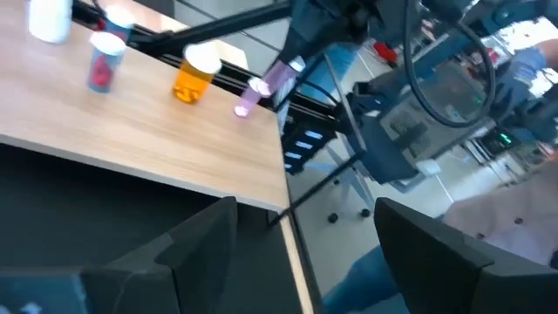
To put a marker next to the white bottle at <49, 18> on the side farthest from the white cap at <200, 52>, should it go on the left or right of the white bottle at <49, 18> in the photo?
Left.
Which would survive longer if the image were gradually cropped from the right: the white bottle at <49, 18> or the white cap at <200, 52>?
The white bottle.
